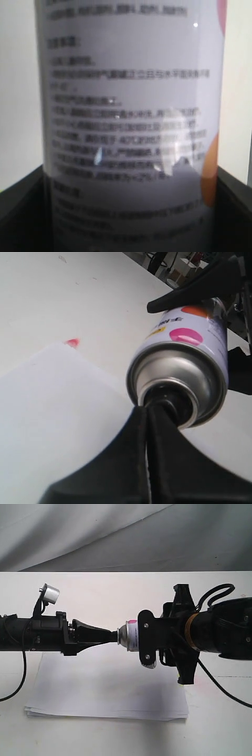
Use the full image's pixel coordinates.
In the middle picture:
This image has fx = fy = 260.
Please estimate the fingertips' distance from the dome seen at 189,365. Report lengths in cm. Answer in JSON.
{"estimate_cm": 3.9}
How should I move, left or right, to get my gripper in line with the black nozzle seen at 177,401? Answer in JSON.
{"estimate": "right"}
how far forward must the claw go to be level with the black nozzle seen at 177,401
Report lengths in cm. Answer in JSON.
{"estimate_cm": 0.9}
